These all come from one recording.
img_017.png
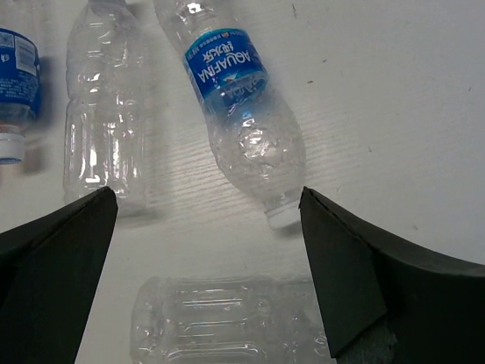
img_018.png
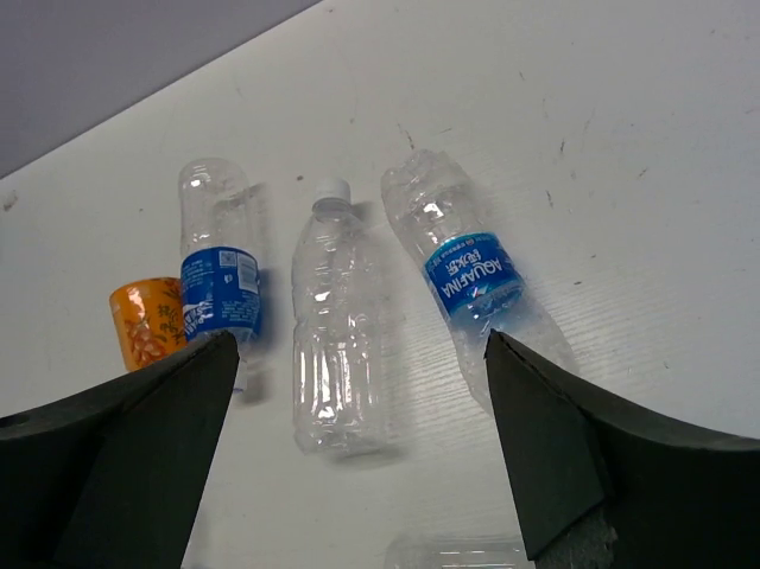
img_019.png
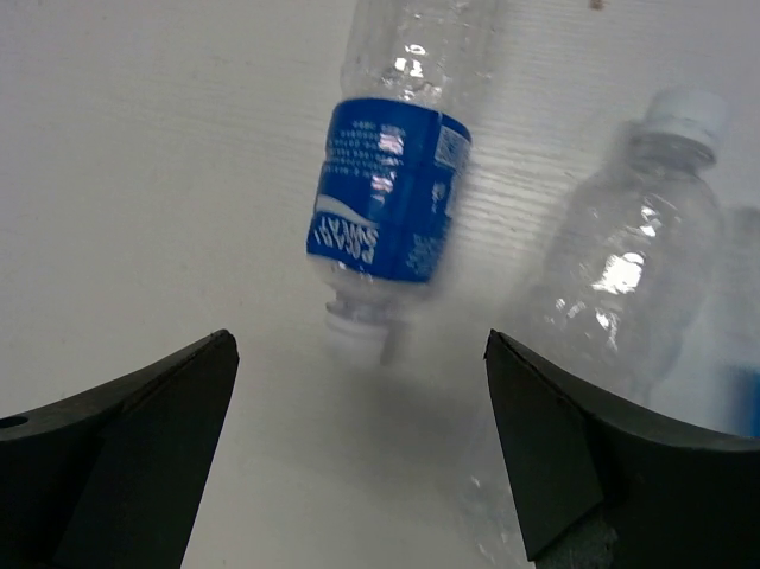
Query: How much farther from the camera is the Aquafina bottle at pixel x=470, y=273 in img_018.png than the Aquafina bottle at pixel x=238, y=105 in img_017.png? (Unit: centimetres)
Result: 5.0
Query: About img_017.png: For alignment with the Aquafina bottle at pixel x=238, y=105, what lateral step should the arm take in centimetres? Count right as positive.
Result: 1.7
